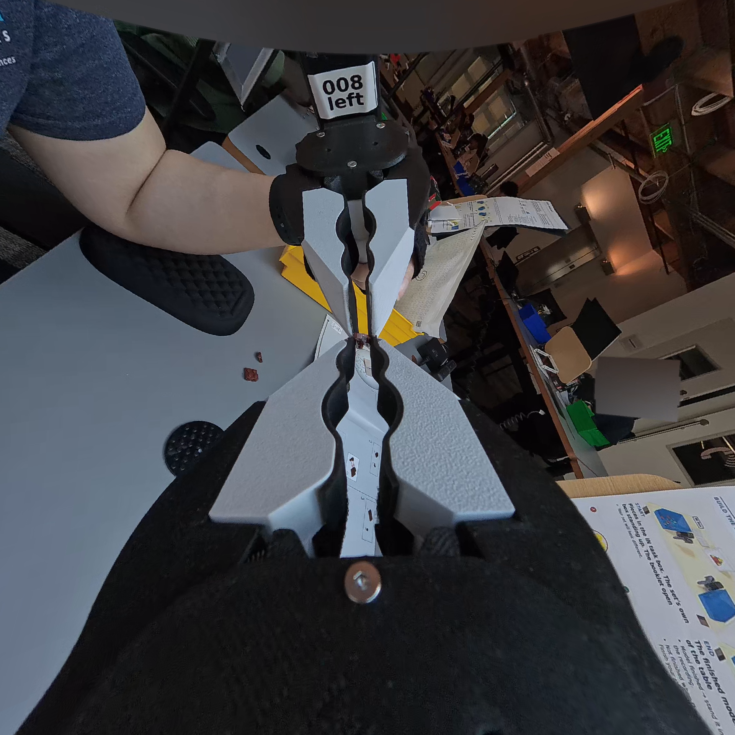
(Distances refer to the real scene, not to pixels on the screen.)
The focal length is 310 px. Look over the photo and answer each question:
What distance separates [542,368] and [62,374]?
223.0 cm

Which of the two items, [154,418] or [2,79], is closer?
[2,79]

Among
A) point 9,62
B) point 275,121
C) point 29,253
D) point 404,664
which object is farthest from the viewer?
point 29,253

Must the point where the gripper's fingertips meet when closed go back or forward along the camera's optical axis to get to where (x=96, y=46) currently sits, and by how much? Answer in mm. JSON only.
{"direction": "forward", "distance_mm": 68}

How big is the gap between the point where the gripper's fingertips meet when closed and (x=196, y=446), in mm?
258

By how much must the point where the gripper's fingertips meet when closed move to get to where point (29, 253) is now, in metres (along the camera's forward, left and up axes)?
(0.751, 0.989, 0.320)

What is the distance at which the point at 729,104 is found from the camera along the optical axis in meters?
3.511

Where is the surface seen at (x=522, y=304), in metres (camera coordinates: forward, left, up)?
(2.671, -1.341, 0.549)

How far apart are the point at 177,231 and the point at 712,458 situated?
5010mm

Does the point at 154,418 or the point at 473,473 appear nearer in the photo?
the point at 473,473

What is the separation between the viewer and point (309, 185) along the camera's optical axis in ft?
0.621

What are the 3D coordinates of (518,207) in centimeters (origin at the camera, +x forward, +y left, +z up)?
(112.4, -54.9, 58.4)

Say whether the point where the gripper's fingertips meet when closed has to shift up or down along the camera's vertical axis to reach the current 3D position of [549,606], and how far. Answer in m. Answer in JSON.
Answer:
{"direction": "down", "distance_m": 0.050}

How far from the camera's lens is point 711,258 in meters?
4.688

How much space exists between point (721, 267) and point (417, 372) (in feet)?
22.994

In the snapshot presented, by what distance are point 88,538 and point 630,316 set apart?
21.379 ft

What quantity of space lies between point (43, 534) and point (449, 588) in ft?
1.019

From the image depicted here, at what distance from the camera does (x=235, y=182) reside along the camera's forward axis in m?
0.315

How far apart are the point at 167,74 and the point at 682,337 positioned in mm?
5599

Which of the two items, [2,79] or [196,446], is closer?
[2,79]

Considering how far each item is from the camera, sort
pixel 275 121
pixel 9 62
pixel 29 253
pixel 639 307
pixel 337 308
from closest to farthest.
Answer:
pixel 337 308, pixel 9 62, pixel 275 121, pixel 29 253, pixel 639 307

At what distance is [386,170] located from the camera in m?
0.191

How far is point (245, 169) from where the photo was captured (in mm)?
614

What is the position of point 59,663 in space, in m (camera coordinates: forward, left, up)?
(0.201, 0.201, -0.193)

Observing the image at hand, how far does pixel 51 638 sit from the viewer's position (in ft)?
0.667

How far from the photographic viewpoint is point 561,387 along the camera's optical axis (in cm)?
205.0

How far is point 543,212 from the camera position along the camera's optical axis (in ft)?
3.607
